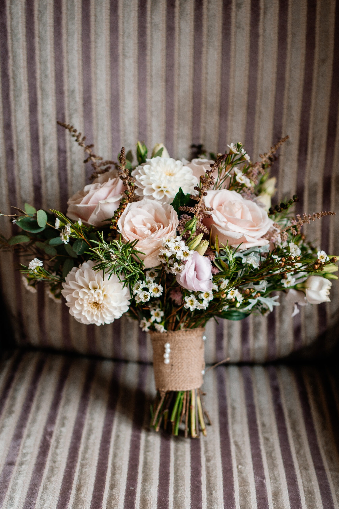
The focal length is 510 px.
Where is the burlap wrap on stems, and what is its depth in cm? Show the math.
Position in the image: (179, 359)
Opposite edges: (175, 390), (183, 329)
Size in pixels = √((183 - 175)² + (390 - 329)²) = 62 px
Real size ≈ 8.5 cm
Distance from the camera = focal length × real size / size in pixels = 510 × 8.5 / 62 = 69.9 cm
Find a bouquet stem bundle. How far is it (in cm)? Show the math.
Position in the image: (180, 412)
Opposite edges: (150, 407), (209, 417)
Size in pixels = √((209 - 150)² + (417 - 407)²) = 60 px
Real size ≈ 8.6 cm
Distance from the camera = focal length × real size / size in pixels = 510 × 8.6 / 60 = 73.1 cm
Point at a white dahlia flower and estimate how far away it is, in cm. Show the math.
Position in the image: (94, 295)
Opposite edges: (66, 279), (125, 312)
Size in pixels = √((125 - 66)² + (312 - 279)²) = 68 px
Real size ≈ 8.0 cm
Distance from the camera = focal length × real size / size in pixels = 510 × 8.0 / 68 = 60.0 cm
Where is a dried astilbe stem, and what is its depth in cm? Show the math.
Position in the image: (90, 152)
Opposite edges: (58, 120), (105, 172)
Size in pixels = √((105 - 58)² + (172 - 120)²) = 70 px
Real size ≈ 9.5 cm
Distance from the camera = focal length × real size / size in pixels = 510 × 9.5 / 70 = 69.2 cm
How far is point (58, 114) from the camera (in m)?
0.809
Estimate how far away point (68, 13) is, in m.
0.776
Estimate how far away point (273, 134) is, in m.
0.813
